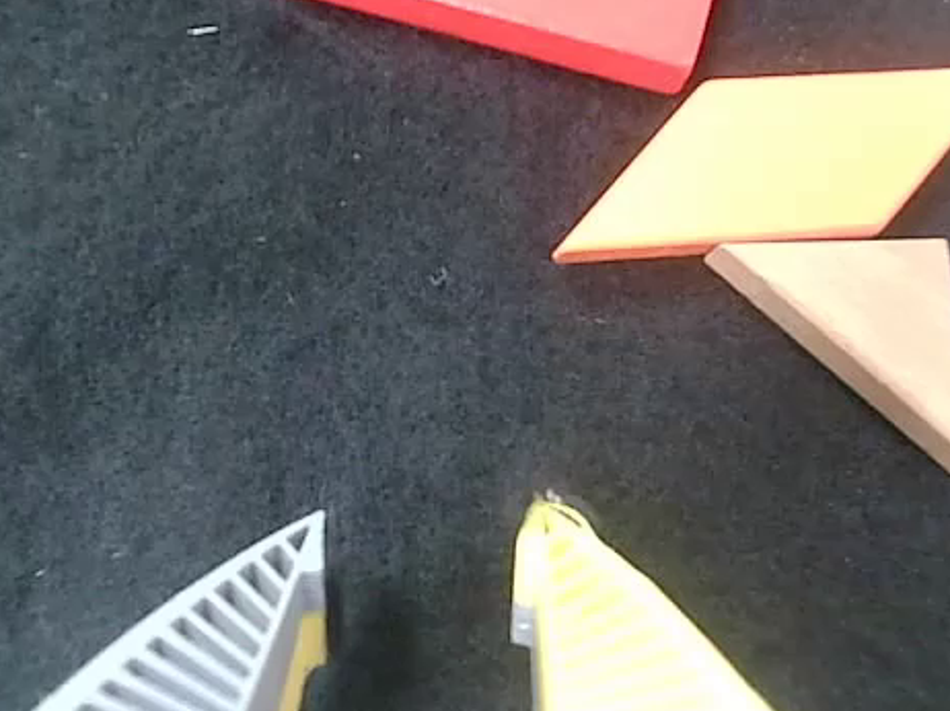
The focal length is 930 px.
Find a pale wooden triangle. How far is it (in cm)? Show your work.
Location: (868, 305)
Edge pixels: (836, 372), (947, 242)
Apparent size = √((947 − 836)² + (372 − 242)²) = 171 px
True size ≈ 2.9 cm
Distance from the camera = focal length × true size / apparent size = 930 × 2.9 / 171 = 15.8 cm
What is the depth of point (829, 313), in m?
0.151
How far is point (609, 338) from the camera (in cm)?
15.6
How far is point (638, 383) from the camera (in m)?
0.154
